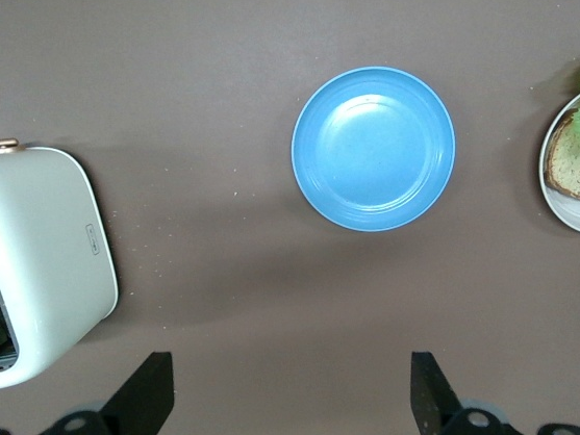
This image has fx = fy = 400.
Question: Suppose the white toaster gets nudged to the left in the picture; would it end up more centred? Return JSON.
Answer: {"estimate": "no"}

Question: After spinning the image a half circle, would the white toaster lie left or right of centre? Return JSON.
Answer: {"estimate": "right"}

